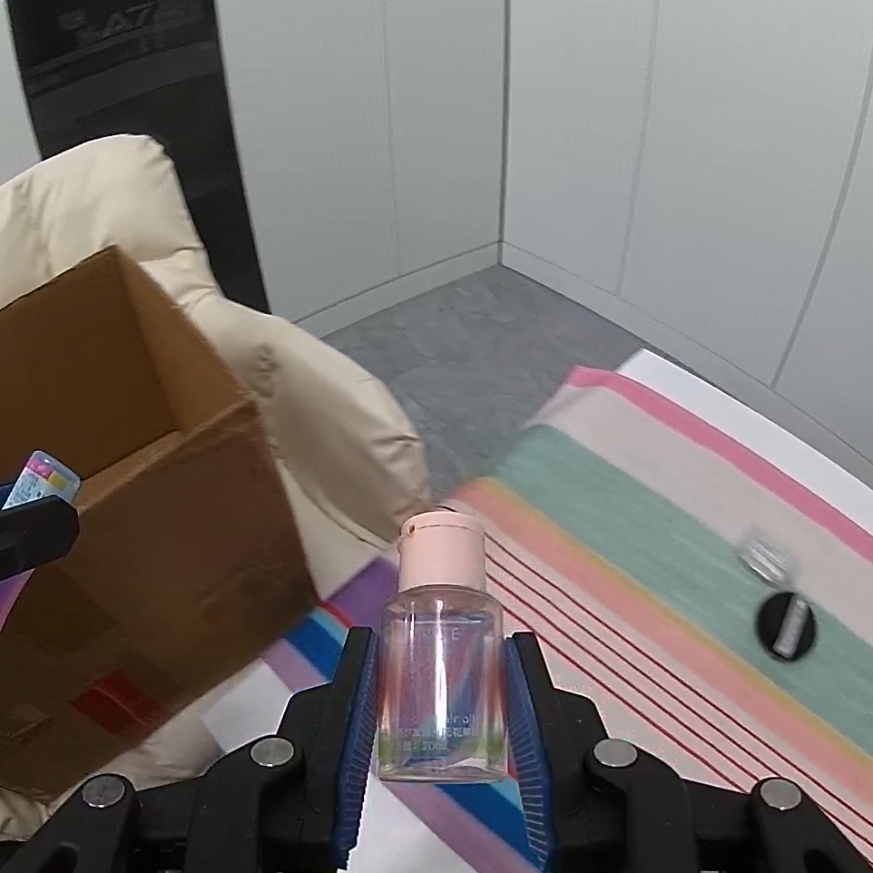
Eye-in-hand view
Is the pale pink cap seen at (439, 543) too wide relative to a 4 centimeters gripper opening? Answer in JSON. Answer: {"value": false}
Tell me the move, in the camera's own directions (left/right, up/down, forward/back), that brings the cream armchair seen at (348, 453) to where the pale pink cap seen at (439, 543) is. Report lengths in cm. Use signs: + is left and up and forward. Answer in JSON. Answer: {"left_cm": -6.6, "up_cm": -4.7, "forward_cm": -30.0}
